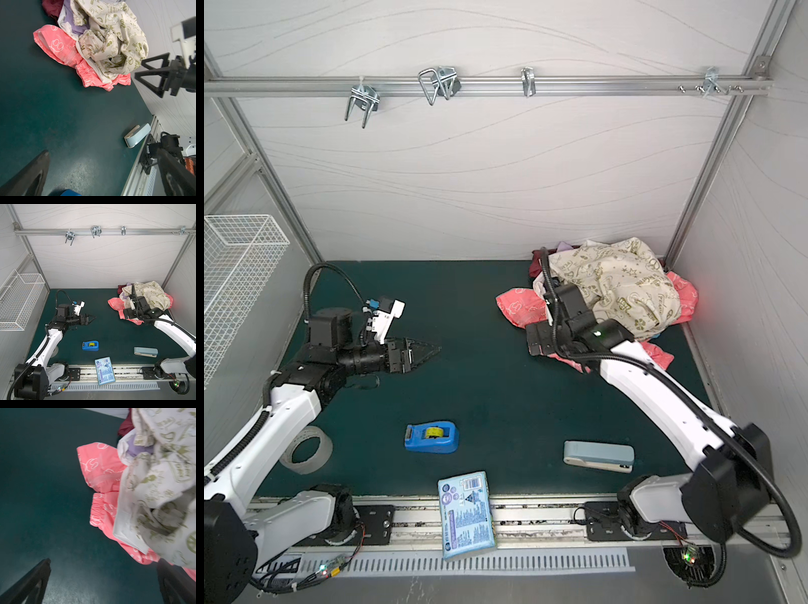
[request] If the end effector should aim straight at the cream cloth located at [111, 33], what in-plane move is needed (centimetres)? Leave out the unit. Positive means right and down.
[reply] (3.1, -9.5)
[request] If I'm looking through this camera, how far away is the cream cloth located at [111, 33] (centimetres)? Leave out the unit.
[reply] 38.9
